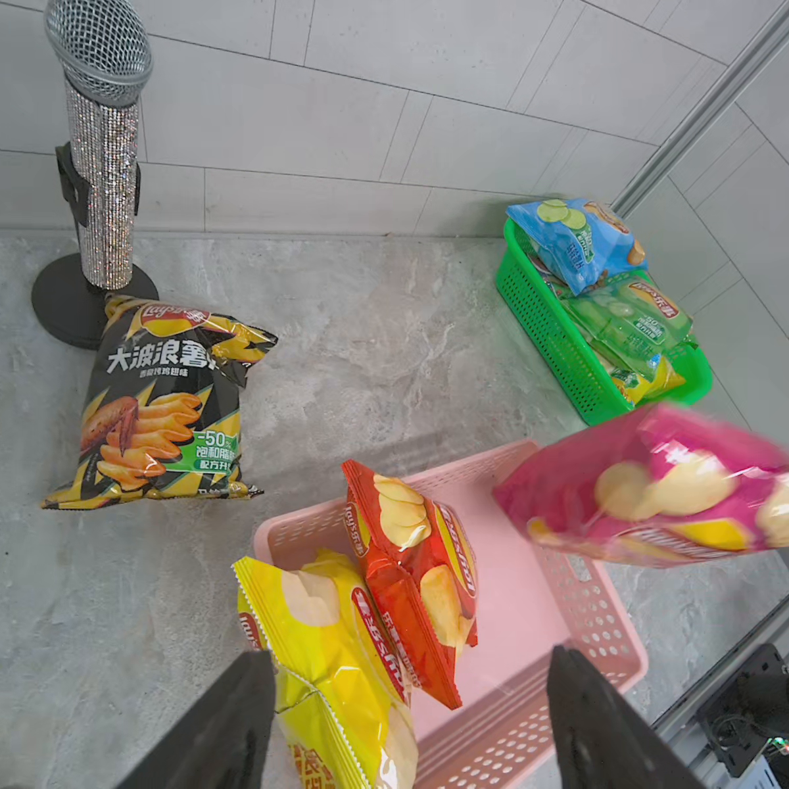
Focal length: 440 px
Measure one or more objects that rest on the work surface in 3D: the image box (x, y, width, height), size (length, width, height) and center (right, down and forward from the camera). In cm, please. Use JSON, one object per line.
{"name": "black chip bag", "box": [41, 295, 236, 215], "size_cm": [18.1, 14.8, 9.3], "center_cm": [-20.3, 1.3, 42.2]}

